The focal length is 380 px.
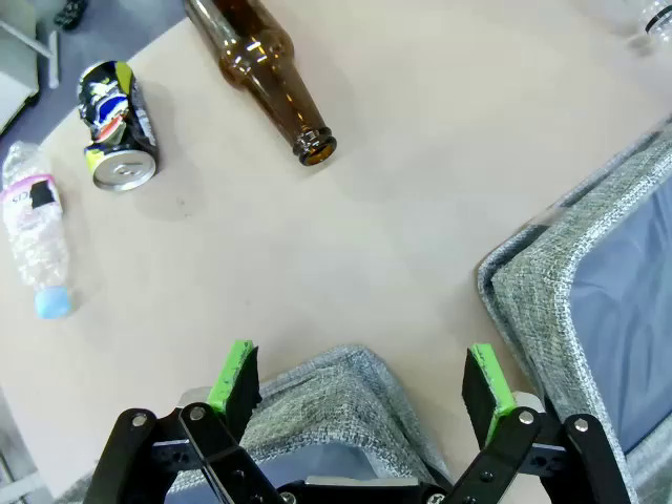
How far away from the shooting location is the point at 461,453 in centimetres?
21.9

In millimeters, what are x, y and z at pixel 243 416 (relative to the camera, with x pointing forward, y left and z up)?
(114, 30, -51)

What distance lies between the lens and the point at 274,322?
247 millimetres

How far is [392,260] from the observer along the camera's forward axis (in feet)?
0.78

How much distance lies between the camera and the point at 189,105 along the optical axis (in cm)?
27.3

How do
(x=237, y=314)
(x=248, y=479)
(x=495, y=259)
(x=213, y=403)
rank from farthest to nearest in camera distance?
1. (x=237, y=314)
2. (x=495, y=259)
3. (x=213, y=403)
4. (x=248, y=479)

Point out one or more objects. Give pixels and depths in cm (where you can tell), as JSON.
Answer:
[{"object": "grey basket marked BOTTLE", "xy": [336, 403], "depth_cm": 16.8}, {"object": "brown bottle", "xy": [268, 79], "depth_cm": 22.2}, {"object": "dented black can", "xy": [119, 126], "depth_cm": 23.8}, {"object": "small clear bottle", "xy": [37, 232]}]

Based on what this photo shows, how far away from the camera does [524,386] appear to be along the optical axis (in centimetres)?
21.6

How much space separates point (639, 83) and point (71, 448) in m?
0.60

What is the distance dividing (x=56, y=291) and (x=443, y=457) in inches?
12.58

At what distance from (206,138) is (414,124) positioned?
0.15m

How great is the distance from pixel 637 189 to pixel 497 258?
116 millimetres

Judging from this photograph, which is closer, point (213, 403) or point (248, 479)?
point (248, 479)

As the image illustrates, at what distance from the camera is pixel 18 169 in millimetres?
254

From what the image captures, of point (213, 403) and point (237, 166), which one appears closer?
point (213, 403)

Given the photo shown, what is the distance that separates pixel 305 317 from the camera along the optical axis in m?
0.24

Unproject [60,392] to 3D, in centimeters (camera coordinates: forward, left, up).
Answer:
(27.2, 25.6, -12.5)

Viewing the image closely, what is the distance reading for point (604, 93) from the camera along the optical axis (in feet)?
0.73
